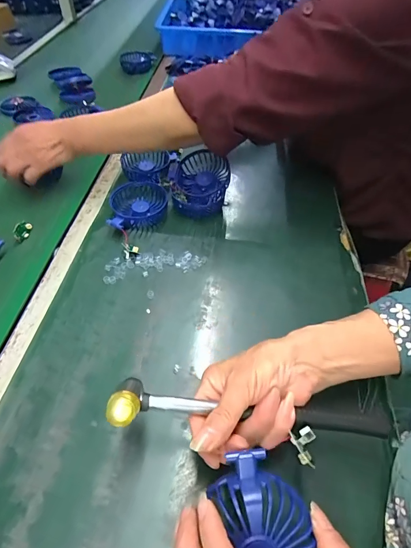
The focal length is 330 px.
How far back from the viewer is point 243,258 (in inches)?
19.31

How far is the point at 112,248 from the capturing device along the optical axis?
1.583 ft

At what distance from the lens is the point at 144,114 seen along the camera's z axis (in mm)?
460

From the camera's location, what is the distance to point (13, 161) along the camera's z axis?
0.51m

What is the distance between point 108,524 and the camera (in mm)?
283

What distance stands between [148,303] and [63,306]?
10.6cm

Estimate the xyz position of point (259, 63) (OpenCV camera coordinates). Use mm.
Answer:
(66, -260, 406)

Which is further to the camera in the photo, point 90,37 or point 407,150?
point 90,37

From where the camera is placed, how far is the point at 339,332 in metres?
0.31

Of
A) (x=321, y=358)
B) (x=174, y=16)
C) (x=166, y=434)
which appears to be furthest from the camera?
(x=174, y=16)

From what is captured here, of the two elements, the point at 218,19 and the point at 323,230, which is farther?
the point at 218,19

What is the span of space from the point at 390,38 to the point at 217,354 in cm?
43.6

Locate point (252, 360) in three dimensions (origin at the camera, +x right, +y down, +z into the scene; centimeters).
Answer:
(4.0, 7.3, 28.0)

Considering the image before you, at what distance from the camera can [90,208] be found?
1.792ft

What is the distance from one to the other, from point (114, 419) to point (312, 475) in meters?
0.21

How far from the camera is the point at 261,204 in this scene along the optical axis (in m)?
0.56

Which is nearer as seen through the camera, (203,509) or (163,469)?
(203,509)

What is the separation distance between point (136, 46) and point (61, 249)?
0.91m

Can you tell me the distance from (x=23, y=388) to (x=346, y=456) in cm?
33.9

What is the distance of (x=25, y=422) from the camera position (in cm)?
33.1

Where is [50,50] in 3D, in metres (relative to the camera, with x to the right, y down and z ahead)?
(-0.596, -0.857, 1.268)

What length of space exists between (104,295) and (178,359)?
13.5 cm

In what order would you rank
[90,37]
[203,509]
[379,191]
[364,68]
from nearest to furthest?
[203,509] < [364,68] < [379,191] < [90,37]
